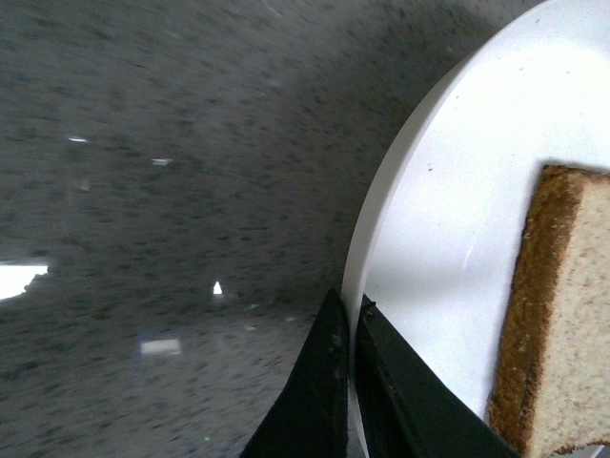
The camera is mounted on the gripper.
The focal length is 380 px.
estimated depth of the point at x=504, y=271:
14 cm
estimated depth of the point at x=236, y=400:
14 cm
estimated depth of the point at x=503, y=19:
18 cm
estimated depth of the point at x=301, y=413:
6 cm
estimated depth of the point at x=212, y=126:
12 cm
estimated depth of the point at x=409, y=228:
12 cm
